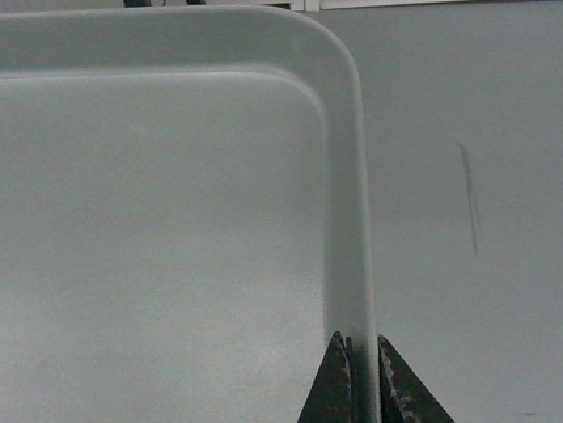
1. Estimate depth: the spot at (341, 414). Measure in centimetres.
~7.5 centimetres
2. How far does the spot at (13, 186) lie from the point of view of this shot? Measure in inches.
~5.4 inches
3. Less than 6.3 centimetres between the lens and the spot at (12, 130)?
nope
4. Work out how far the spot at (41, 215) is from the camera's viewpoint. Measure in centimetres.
~13.0 centimetres
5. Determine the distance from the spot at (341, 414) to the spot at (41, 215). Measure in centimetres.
~9.2 centimetres
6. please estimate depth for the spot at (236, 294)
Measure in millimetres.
~115 millimetres
